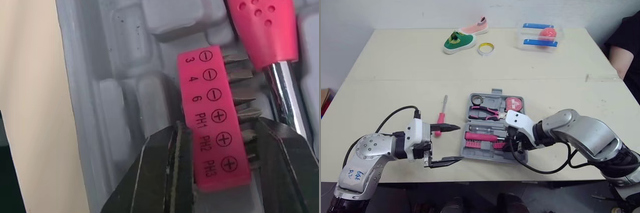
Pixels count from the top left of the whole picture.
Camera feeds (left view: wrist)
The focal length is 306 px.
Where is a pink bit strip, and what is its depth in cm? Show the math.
Position in the image: (211, 101)
Endpoints: (197, 49), (225, 188)
Size in the image = √((225 - 197)² + (188 - 49)²) = 142 px
True size ≈ 4.5 cm
Distance = focal length · true size / size in the image = 306 · 4.5 / 142 = 9.7 cm
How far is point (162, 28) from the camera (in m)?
0.111
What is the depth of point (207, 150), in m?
0.093
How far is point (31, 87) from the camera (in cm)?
13.7
